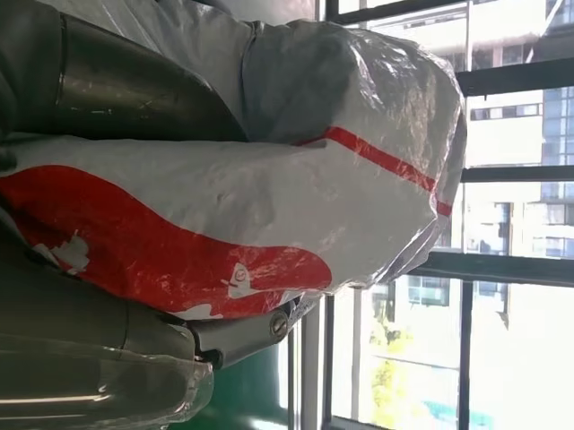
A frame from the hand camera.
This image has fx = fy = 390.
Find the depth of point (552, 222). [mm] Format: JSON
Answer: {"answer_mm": 2411}
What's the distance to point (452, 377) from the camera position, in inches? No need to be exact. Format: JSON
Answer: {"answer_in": 102}
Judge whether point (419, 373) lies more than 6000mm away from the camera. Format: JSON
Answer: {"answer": false}
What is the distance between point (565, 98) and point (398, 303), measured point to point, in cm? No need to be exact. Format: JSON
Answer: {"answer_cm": 160}
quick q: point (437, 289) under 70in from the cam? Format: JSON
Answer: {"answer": false}
